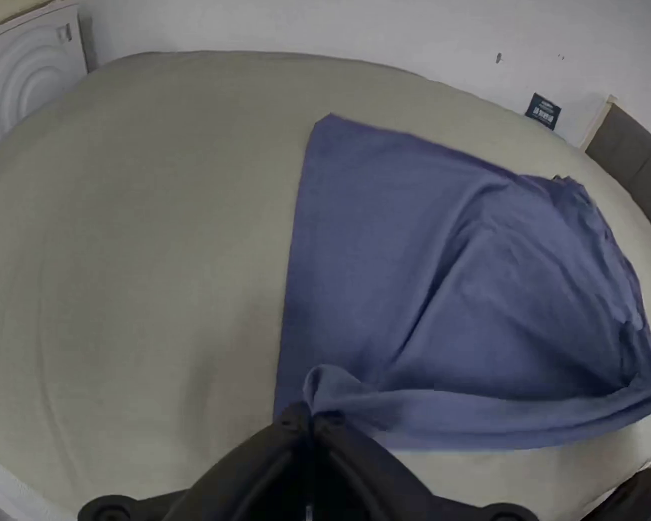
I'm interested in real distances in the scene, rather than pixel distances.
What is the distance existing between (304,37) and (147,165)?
84.5 centimetres

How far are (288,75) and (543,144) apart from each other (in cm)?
78.8

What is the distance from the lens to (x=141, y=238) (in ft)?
0.783

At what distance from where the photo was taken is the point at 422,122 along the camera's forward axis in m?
0.514

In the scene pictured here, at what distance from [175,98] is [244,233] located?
41.2 cm

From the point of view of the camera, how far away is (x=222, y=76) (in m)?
0.559

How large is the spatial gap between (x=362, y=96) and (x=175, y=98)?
38.4 cm

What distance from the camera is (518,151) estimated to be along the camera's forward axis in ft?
1.856

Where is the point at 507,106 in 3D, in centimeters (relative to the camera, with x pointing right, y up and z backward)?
(75.1, 65.4, -92.5)

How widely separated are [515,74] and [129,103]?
127.7 cm

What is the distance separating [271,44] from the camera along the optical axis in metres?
0.823

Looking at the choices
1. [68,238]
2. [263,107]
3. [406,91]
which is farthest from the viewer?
[406,91]

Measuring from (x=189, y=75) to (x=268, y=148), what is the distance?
449 millimetres

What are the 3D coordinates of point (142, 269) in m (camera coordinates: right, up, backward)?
(-0.164, -0.005, -0.222)

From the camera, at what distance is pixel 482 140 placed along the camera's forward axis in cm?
53.9

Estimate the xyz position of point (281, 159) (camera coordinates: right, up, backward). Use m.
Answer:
(-0.054, 0.129, -0.343)

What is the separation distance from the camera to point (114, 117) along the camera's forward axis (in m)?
0.394

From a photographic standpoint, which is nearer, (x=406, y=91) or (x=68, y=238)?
(x=68, y=238)

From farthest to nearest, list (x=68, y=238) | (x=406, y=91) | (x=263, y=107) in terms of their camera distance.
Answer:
1. (x=406, y=91)
2. (x=263, y=107)
3. (x=68, y=238)

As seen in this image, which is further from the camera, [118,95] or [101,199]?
[118,95]

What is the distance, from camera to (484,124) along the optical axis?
62.9 centimetres

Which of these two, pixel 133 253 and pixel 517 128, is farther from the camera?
pixel 517 128

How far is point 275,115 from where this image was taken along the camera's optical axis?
0.426 m
